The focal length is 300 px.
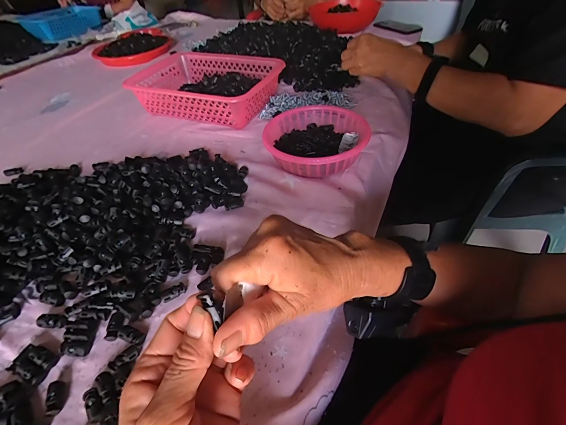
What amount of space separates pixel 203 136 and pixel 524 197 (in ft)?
2.050

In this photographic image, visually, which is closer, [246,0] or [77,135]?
[77,135]

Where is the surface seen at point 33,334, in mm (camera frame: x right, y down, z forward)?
(-265, 130, 322)

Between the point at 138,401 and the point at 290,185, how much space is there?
1.124ft

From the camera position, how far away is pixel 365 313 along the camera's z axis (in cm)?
27.5

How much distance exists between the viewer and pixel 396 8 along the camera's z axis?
5.922ft

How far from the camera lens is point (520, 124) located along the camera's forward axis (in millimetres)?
481

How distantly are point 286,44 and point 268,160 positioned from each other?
0.469m

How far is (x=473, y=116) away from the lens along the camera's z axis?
0.521 meters

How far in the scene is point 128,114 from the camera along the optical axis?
2.198 feet

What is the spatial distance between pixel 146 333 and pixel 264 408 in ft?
0.478

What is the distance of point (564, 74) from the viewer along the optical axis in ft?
1.374

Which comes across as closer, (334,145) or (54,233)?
(54,233)

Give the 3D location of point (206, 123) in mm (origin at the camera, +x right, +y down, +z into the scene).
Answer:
(-154, -180, 614)

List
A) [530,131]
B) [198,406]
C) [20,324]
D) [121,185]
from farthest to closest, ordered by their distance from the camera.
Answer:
[530,131] > [121,185] > [20,324] > [198,406]

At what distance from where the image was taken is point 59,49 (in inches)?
40.86

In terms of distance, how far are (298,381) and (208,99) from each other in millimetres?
482

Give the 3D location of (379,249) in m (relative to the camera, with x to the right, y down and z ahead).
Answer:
(0.082, 0.032, 0.257)

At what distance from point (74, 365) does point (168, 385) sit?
21.1 centimetres

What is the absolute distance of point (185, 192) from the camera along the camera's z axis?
45.1 cm

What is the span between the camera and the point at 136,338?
1.015 ft

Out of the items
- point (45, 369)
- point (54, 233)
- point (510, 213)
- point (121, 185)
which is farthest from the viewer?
point (510, 213)

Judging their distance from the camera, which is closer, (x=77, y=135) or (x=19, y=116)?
(x=77, y=135)
